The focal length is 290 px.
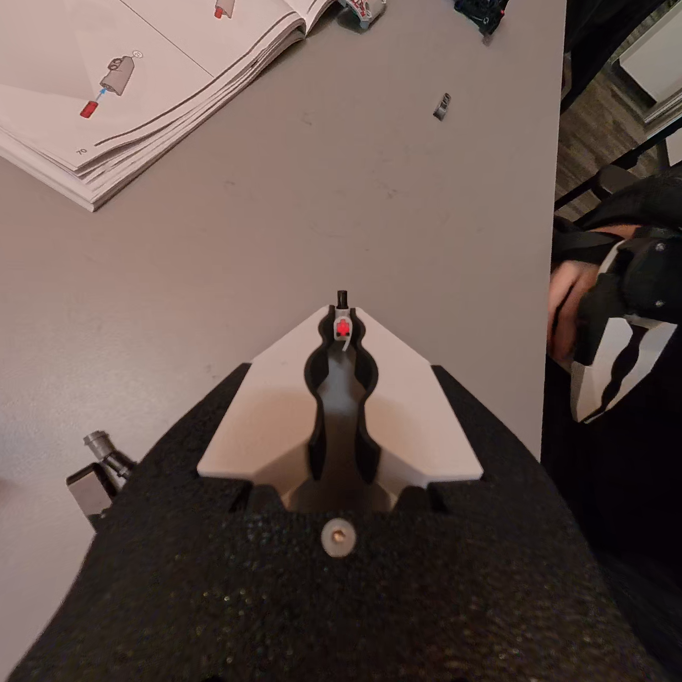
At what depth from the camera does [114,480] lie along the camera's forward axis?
10.5 centimetres

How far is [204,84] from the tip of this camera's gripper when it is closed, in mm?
151

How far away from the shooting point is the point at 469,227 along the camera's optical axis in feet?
0.718

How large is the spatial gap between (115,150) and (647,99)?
15.047 ft

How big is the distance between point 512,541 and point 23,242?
7.33 inches

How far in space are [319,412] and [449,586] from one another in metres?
0.045

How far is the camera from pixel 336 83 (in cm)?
20.5

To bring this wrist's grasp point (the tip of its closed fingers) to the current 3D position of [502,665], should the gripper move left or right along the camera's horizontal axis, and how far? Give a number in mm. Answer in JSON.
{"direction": "right", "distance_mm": 21}

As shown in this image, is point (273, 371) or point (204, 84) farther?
point (204, 84)

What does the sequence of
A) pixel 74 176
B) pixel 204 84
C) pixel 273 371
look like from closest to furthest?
pixel 273 371, pixel 74 176, pixel 204 84

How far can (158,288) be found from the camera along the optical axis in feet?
0.422

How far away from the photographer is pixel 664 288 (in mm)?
202

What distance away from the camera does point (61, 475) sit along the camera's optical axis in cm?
10.1

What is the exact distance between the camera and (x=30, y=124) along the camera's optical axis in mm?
124

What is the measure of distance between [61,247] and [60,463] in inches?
3.38

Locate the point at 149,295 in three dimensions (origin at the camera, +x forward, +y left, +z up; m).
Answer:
(0.126, 0.084, 0.020)

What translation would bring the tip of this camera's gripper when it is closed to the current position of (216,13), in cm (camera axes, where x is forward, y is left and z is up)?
(1.4, 7.3, 17.7)

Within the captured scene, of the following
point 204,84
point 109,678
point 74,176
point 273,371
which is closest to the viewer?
point 109,678

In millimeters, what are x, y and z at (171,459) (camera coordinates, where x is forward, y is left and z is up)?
(67, 40, -28)

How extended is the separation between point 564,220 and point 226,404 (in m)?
0.414

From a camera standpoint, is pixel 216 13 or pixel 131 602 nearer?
pixel 131 602

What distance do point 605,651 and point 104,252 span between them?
0.183 meters

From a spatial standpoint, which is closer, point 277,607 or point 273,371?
point 277,607

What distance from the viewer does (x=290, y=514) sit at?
0.175 feet

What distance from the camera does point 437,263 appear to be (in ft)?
0.645

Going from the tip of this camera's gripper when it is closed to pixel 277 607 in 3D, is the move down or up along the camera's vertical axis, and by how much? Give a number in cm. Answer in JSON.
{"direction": "down", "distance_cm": 5.4}

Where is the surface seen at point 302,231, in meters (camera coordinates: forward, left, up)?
(0.164, 0.022, 0.063)
